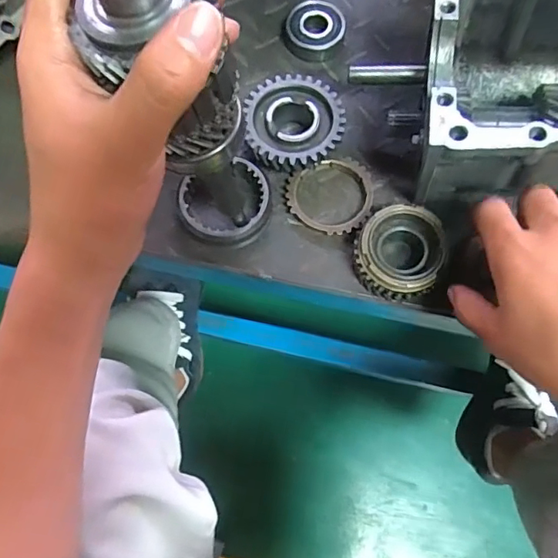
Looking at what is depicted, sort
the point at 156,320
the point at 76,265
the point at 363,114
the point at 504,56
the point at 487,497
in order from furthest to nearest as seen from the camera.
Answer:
the point at 487,497 > the point at 156,320 > the point at 363,114 > the point at 504,56 > the point at 76,265

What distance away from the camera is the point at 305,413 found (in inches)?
41.07

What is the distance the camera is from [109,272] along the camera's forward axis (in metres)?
0.222

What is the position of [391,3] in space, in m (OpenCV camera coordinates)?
(0.102, -0.248, 0.450)

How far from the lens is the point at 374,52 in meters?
0.441

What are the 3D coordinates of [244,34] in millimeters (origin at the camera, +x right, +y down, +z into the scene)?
(-30, -212, 433)

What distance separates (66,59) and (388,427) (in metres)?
0.961

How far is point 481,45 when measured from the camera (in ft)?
1.193

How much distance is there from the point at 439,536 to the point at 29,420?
3.199 feet

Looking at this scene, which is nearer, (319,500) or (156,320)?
(156,320)

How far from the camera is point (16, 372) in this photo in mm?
221

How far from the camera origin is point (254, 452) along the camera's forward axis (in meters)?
1.039

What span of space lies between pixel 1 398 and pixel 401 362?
0.694 m

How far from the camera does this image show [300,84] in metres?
0.389

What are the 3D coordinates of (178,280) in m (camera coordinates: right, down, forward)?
(-0.145, 0.003, 0.720)

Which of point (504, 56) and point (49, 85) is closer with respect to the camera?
point (49, 85)

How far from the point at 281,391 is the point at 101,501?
0.773 meters

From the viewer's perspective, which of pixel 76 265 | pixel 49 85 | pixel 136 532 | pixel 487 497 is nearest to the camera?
pixel 49 85

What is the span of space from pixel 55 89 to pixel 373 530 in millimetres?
1001

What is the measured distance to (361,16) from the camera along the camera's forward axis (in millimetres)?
448

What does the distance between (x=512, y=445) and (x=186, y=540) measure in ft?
1.557

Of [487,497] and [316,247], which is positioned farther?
[487,497]

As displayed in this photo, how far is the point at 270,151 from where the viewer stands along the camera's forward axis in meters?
0.369
